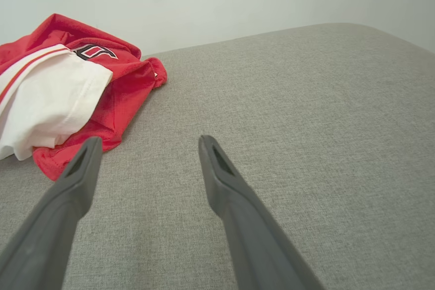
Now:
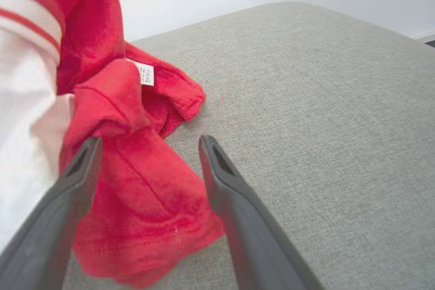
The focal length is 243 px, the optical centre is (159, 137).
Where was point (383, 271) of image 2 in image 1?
out of view
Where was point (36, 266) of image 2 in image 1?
on the gripper
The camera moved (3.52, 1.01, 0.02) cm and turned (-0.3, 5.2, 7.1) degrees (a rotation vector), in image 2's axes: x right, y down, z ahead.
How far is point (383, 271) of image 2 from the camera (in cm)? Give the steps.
Same point in image 1: out of view, so can't triangulate
Depth by eye ~ 12.5 cm
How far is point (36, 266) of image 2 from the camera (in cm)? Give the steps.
Same point in image 1: it moves with the camera, so can't triangulate
Depth by eye ~ 5.7 cm
